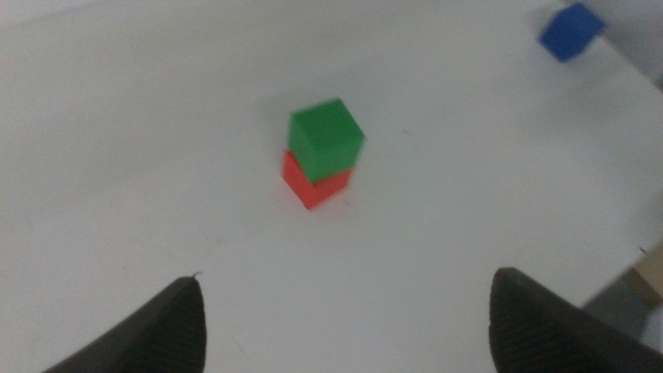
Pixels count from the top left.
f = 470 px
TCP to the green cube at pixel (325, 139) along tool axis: 28.8 centimeters.
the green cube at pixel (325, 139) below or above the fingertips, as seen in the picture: Above.
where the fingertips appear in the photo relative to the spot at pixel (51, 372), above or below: Above.
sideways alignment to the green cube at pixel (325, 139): 0.8 centimeters to the left.
